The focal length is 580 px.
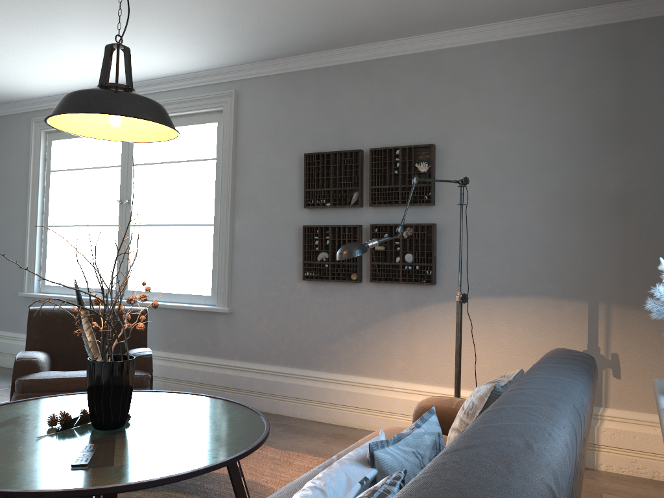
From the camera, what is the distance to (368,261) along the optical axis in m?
4.13

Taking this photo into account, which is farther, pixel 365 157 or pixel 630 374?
pixel 365 157

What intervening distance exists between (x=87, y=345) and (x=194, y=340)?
2676 mm

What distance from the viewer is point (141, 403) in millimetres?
2641

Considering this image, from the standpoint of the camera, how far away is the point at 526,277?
3.63m

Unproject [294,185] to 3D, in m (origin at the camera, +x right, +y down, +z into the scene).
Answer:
(-0.29, -0.46, 4.45)

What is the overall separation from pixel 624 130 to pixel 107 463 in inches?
127

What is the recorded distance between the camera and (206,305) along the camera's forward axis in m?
4.87

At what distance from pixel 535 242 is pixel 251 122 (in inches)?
94.8

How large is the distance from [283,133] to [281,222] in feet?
2.29

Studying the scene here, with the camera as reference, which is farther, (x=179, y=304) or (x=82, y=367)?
(x=179, y=304)

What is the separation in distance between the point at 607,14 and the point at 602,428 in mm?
2455

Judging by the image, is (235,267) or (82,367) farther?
(235,267)

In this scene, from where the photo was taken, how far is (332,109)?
4323 mm

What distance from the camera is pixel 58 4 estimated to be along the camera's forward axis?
3619mm

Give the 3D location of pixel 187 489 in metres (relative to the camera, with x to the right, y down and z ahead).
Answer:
(-0.71, 1.20, 2.82)

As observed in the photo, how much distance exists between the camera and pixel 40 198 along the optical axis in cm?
585

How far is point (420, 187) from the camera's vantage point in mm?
3950

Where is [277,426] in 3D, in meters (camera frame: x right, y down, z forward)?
(-0.38, 1.28, 4.04)

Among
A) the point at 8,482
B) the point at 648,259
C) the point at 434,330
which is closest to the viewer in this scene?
the point at 8,482

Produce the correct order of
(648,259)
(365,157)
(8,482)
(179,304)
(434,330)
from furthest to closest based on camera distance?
(179,304)
(365,157)
(434,330)
(648,259)
(8,482)

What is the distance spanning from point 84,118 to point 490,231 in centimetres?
250

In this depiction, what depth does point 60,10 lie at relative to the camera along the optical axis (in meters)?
3.70
